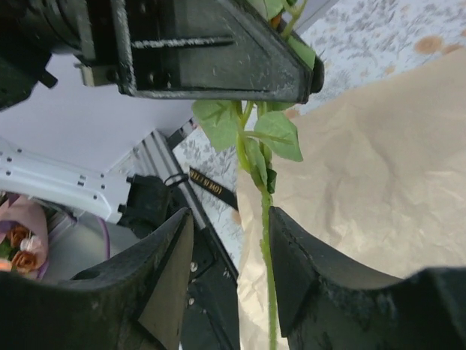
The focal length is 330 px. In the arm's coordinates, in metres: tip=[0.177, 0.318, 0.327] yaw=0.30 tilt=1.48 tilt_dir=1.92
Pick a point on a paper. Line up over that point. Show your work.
Paper: pixel (415, 188)
Where the gripper would land: (372, 319)
Offset right in the image ≈ 0.089 m
Offset up in the image ≈ 0.150 m
Image right, in the arm's axes = (cos(yaw), sin(yaw)) = (cos(0.30), sin(0.30)) = (0.955, 0.296)
Image up, in the arm's axes = (-sin(yaw), cos(yaw)) = (-0.296, 0.955)
Move = offset right × image right + offset up × image up = 0.089 × (0.955, 0.296) + 0.150 × (-0.296, 0.955) = (0.041, 0.170) m
Goal = tip + move = (0.177, 0.318) + (0.041, 0.170) = (0.218, 0.488) m
Distance to move = √(0.041² + 0.170²) = 0.175 m
Already lined up (within 0.02 m)? 0.175 ≥ 0.02, so no
